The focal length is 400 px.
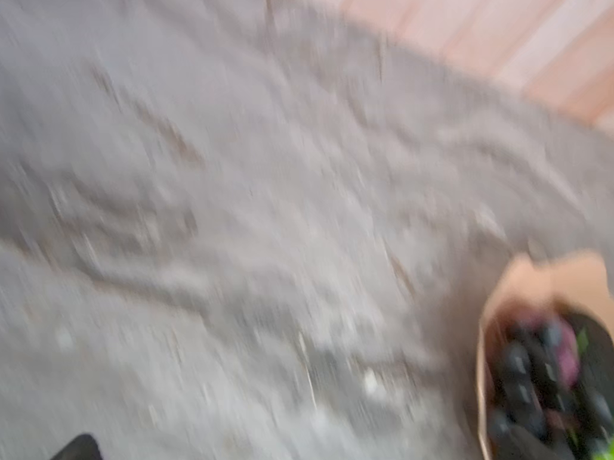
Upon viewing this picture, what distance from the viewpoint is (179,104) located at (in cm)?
33.8

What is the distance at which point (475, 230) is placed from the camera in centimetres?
41.7

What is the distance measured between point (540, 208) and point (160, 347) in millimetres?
431

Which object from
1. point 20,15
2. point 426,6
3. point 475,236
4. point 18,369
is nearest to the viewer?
point 18,369

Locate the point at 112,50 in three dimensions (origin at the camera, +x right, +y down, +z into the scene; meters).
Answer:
(-0.164, -0.141, 0.332)

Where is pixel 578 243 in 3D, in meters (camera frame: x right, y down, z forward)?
(0.315, 0.014, 0.475)

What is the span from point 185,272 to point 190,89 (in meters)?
0.15

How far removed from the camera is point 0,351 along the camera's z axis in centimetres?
23.4

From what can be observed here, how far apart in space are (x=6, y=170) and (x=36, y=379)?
5.23 inches

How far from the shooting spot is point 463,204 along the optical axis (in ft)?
1.39

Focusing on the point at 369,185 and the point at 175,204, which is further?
the point at 369,185

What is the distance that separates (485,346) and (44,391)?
1.019 ft

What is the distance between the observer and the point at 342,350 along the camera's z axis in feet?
1.04

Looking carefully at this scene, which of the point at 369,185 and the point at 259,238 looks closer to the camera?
the point at 259,238

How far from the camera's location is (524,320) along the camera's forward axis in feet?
1.08

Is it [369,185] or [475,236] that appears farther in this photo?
[475,236]

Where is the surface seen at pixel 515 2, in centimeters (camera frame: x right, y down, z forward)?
(24.3, -24.8, 47.1)

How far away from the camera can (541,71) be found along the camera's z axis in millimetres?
547

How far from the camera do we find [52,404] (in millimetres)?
235

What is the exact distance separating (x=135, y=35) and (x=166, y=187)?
0.14 metres

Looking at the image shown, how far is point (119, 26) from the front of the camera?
0.34m

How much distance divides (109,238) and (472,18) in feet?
1.54

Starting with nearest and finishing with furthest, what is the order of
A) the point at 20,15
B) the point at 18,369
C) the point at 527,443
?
1. the point at 527,443
2. the point at 18,369
3. the point at 20,15
